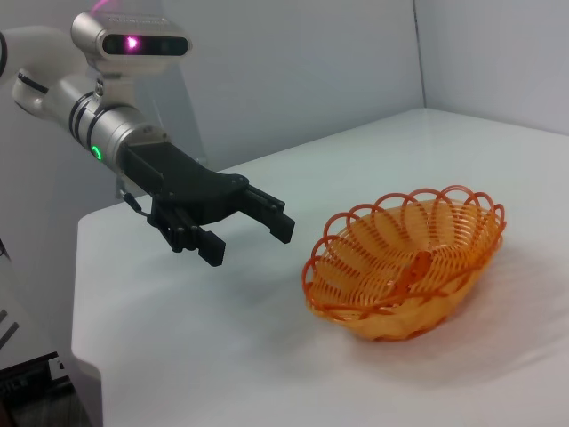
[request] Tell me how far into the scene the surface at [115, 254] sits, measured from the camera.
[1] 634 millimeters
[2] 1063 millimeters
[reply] 1
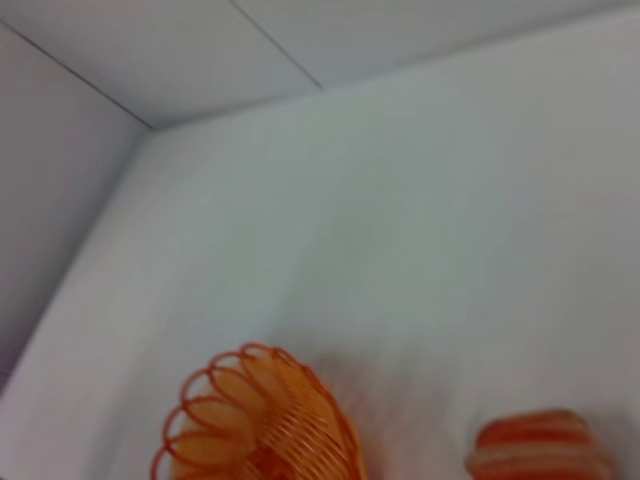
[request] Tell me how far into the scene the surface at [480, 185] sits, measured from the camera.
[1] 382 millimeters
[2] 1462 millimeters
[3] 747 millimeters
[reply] 1
